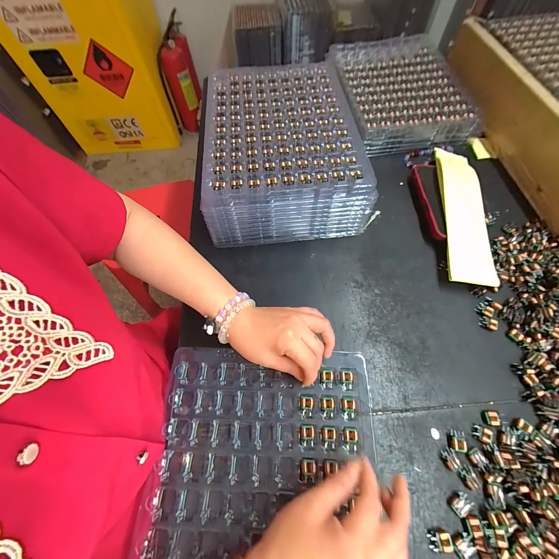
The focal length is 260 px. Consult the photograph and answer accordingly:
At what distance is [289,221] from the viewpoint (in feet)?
1.270

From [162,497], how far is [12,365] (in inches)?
8.25

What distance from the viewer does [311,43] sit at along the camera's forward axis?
50.30 inches

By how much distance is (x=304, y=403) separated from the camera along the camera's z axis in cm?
30.2

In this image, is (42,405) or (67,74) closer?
(42,405)

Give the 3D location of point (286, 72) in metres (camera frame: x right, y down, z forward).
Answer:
(0.012, -0.391, 0.485)

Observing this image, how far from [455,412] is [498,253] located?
0.248 m

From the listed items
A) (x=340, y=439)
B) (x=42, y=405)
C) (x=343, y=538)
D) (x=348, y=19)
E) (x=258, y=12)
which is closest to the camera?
(x=42, y=405)

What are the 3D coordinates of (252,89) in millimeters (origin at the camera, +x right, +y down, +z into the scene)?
(-49, -338, 459)

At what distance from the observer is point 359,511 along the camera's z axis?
0.663 feet

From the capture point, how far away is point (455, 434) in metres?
0.286

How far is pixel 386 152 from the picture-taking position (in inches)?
20.13

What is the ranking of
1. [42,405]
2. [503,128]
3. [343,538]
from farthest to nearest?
[503,128] > [343,538] > [42,405]

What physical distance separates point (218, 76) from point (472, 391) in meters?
0.662

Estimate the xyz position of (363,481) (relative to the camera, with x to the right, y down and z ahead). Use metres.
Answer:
(0.072, 0.173, 0.220)

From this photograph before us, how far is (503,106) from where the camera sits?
0.472 meters

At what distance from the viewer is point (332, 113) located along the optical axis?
42.1 centimetres

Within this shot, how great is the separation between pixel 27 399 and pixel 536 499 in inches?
17.12

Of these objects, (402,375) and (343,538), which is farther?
(402,375)

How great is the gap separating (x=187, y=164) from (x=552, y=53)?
5.044 ft

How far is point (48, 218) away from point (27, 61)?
5.892ft

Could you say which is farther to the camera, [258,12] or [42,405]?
[258,12]

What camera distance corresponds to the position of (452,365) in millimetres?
327
